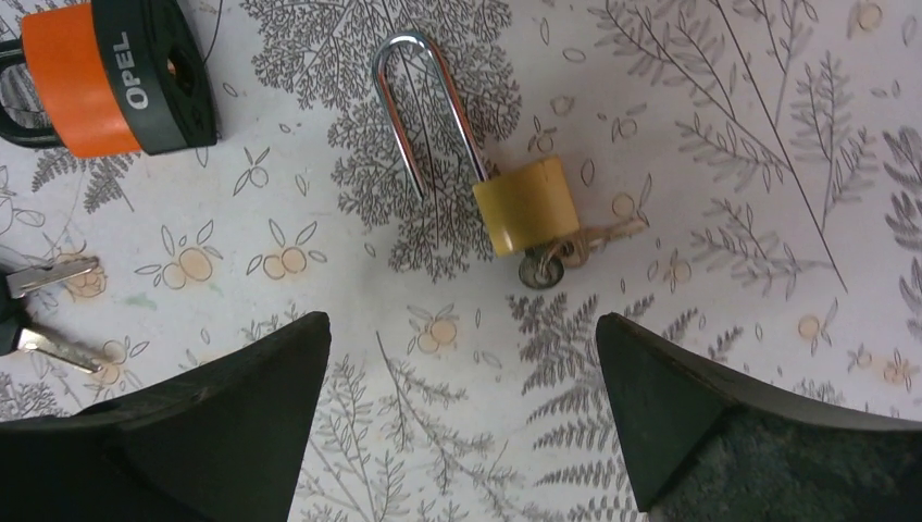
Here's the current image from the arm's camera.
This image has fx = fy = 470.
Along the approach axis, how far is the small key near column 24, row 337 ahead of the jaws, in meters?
Along the tool axis, the small key near column 24, row 337 sits beyond the tool tip by 0.010 meters.
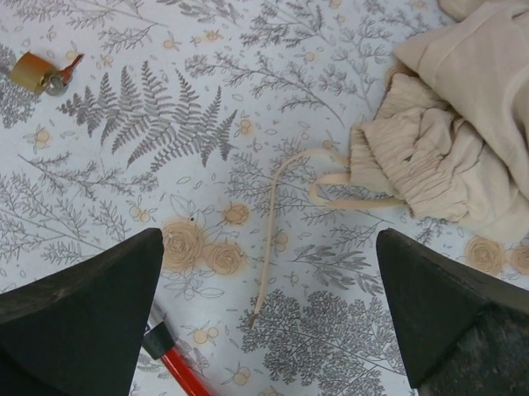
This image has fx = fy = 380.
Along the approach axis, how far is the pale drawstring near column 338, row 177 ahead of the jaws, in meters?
Along the tool axis, the pale drawstring near column 338, row 177 sits beyond the tool tip by 0.148 meters.
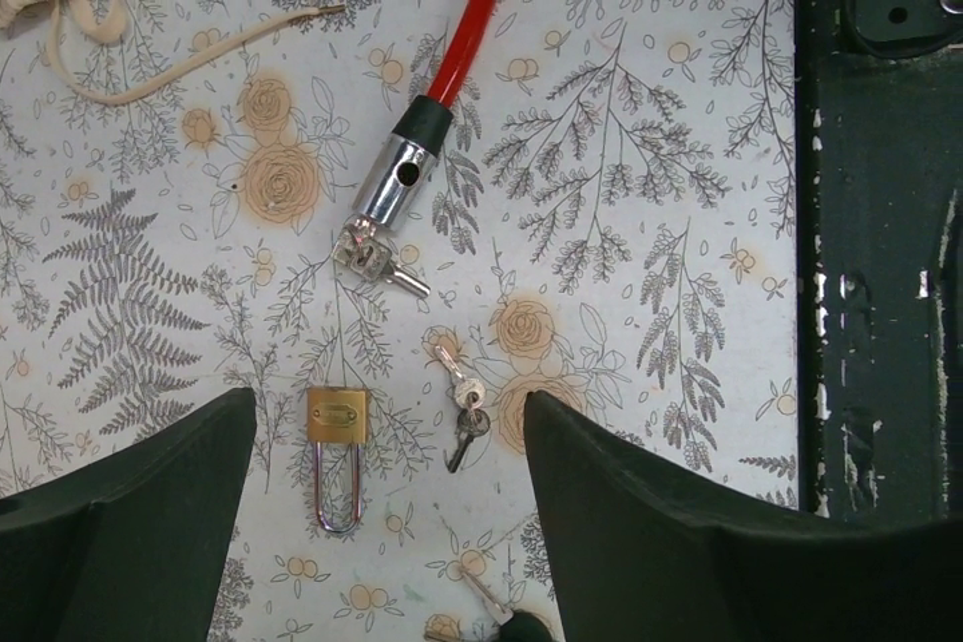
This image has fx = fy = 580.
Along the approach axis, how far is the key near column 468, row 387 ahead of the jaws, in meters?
Along the tool axis, the key near column 468, row 387 sits beyond the tool tip by 0.071 meters.
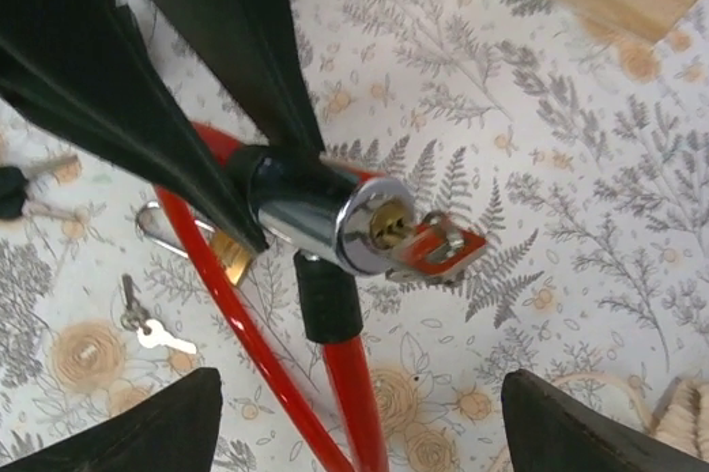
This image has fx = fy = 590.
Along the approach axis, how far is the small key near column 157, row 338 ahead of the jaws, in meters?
Along the tool axis, the small key near column 157, row 338 sits beyond the tool tip by 0.125 meters.
